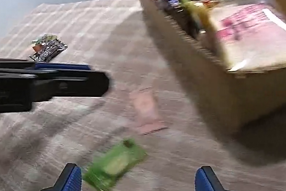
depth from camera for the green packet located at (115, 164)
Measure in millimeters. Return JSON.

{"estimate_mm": 165}

